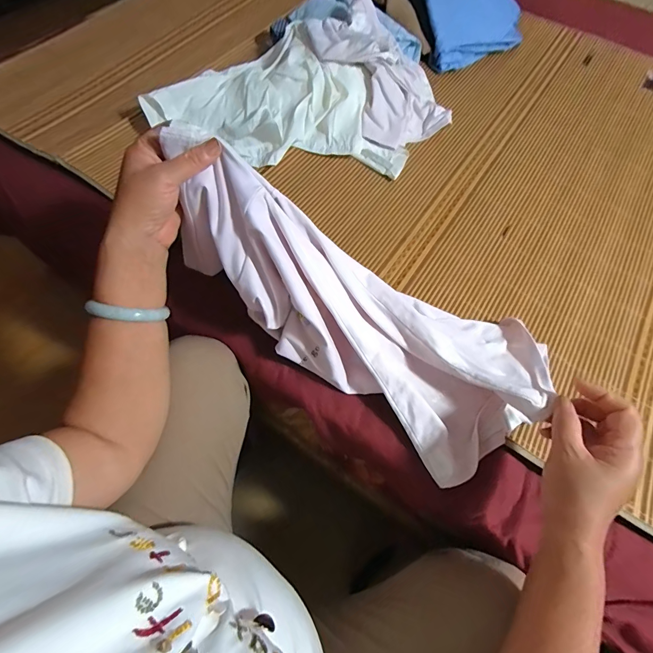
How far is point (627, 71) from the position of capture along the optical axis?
779 millimetres

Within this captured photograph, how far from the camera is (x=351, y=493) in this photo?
78.0 centimetres

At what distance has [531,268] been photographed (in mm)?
558

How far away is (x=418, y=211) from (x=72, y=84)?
0.645 meters

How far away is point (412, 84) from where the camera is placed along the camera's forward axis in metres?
0.646

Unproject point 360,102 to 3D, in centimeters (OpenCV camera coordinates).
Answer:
(5.8, -38.1, 60.7)

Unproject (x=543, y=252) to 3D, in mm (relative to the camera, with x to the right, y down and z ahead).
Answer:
(348, -118, 572)

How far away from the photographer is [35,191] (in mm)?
606

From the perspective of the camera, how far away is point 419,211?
583 mm

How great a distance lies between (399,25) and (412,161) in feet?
1.059

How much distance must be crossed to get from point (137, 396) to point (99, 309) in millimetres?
93

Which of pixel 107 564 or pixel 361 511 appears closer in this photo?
pixel 107 564

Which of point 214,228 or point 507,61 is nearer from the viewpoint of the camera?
point 214,228

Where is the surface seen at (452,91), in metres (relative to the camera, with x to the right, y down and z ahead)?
(0.254, -0.473, 0.720)

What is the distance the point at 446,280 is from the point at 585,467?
30.3 centimetres

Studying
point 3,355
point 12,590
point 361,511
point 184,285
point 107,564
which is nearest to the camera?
point 12,590

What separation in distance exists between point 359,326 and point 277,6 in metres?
0.852

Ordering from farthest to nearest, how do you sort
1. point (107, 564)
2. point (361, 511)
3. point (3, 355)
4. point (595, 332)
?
point (3, 355)
point (361, 511)
point (595, 332)
point (107, 564)

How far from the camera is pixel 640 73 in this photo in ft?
2.548

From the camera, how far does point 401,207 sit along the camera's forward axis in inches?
23.32

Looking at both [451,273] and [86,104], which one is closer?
[451,273]

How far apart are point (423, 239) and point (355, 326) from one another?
232 mm

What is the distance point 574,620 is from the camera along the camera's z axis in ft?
0.884
